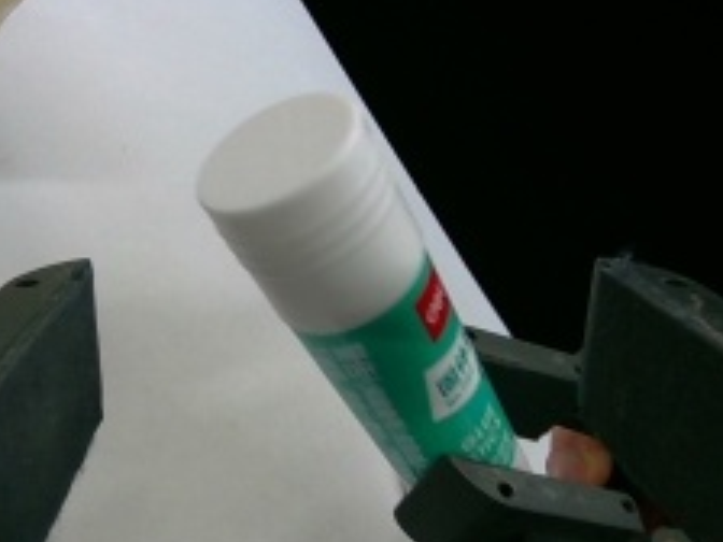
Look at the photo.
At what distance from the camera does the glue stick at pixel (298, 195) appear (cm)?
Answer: ~9.0 centimetres
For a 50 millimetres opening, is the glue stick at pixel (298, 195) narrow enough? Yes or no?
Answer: Yes
